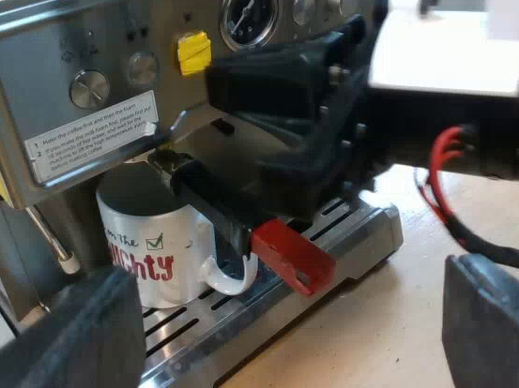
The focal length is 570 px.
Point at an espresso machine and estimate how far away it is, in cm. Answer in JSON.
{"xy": [80, 22], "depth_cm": 25.4}
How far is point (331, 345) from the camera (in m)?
0.478
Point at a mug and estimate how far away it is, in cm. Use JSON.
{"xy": [160, 238], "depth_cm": 39.7}
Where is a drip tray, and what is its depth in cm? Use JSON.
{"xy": [199, 340], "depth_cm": 41.8}
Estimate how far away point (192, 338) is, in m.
0.419
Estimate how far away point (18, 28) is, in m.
0.236
